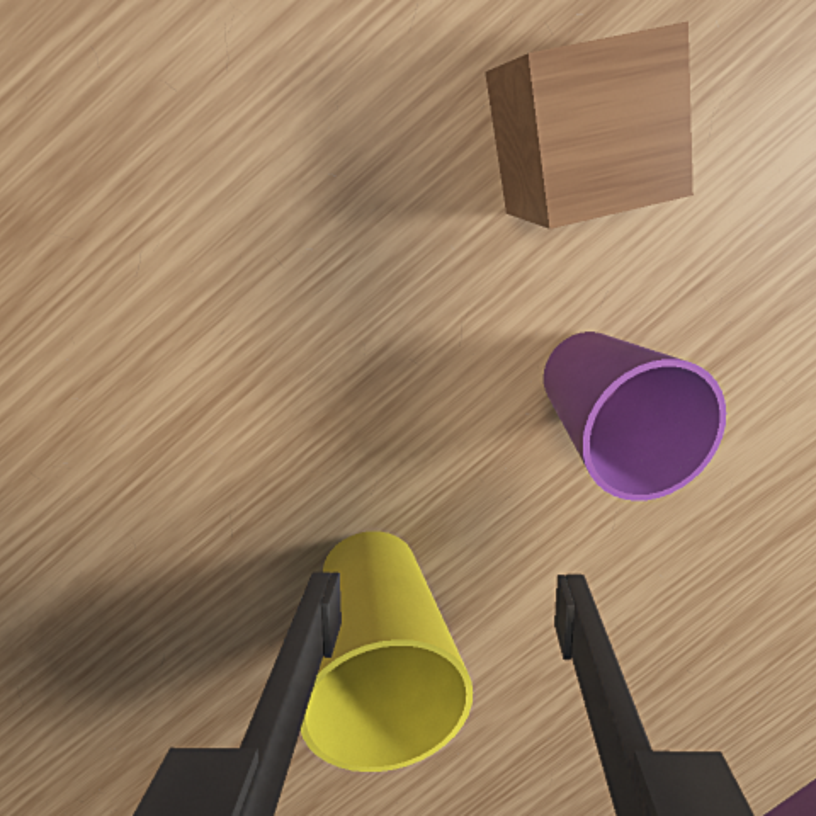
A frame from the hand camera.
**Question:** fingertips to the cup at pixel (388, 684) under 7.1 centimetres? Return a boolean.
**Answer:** False

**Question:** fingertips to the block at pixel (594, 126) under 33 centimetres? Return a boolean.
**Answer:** True

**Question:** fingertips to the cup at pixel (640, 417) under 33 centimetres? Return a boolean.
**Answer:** True

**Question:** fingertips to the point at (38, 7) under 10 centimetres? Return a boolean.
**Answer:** False

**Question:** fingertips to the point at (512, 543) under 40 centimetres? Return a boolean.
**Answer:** True

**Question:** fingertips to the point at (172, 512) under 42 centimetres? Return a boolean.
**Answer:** True

